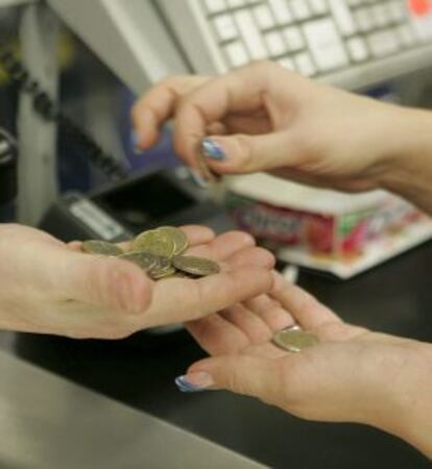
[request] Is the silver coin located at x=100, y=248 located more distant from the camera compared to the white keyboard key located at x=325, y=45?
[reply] No.
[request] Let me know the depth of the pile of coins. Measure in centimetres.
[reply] 78.0 cm.
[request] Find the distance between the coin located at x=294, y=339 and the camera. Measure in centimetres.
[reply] 78.6 cm.
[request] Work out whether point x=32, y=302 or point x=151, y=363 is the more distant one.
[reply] Point x=151, y=363.
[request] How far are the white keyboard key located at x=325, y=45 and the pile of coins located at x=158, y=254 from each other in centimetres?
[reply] 27.3 cm.
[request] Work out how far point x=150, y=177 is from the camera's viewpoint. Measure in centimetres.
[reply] 94.8 cm.
